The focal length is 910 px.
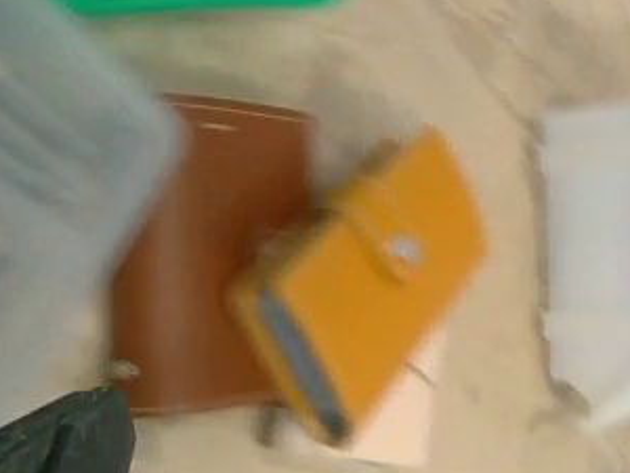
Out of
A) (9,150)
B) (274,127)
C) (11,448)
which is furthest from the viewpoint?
(274,127)

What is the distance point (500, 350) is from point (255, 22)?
8.37 inches

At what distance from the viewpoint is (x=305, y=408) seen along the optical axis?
1.066ft

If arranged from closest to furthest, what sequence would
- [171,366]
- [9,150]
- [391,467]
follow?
1. [9,150]
2. [171,366]
3. [391,467]

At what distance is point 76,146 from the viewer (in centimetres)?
26.3

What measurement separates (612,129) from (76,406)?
38.1 centimetres

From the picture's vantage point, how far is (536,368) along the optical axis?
484mm

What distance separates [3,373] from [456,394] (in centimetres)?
23.5

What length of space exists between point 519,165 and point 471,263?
0.434 ft

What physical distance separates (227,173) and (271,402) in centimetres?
8.7

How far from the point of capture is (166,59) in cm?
32.7

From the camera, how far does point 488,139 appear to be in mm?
459

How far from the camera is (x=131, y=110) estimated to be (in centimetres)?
27.3

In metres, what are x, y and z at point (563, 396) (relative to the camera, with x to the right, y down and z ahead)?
(0.142, 0.091, 0.502)

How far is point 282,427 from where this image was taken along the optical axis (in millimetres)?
348

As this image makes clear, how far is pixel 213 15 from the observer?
34.1 cm

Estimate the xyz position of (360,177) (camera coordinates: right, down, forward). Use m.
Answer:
(0.017, -0.021, 0.327)

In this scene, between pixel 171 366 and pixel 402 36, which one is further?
pixel 402 36

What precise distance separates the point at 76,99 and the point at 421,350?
0.600 ft

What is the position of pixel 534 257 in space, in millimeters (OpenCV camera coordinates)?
(120, 11, 485)

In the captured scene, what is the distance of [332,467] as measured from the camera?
14.62 inches

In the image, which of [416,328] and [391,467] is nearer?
[416,328]

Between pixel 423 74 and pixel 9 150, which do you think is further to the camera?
pixel 423 74
